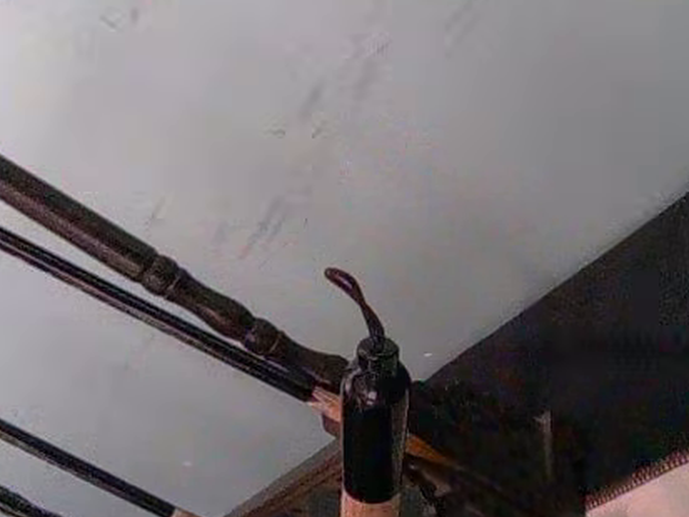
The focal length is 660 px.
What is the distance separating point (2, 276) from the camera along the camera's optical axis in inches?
19.12

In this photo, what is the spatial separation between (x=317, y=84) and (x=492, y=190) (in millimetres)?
111

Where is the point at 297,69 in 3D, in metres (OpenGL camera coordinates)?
(-0.024, 0.096, -0.340)

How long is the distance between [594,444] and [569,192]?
13.7 centimetres

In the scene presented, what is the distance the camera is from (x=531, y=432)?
29.2 cm

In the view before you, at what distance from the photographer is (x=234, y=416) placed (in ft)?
1.82

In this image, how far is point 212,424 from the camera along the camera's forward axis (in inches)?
22.45

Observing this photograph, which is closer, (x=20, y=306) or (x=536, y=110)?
(x=536, y=110)

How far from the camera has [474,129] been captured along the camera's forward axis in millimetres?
344

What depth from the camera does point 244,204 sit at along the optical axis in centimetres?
40.3

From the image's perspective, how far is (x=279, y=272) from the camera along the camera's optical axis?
43.6 centimetres

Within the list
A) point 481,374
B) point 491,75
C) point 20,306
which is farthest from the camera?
point 20,306

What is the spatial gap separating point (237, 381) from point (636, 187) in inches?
12.82

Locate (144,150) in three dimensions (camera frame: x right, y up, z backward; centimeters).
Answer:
(-11.8, 6.3, -39.0)

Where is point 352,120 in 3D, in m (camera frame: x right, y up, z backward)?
(0.004, 0.073, -0.353)

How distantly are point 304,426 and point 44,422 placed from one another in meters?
0.27

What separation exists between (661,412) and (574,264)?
0.436ft

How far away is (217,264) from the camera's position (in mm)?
441

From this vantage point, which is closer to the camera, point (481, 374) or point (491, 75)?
point (491, 75)

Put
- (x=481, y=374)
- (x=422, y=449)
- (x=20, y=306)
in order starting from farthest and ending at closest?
1. (x=20, y=306)
2. (x=481, y=374)
3. (x=422, y=449)

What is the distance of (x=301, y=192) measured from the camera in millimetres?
390

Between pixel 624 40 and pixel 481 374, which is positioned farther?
pixel 481 374

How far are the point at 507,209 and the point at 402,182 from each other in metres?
0.06
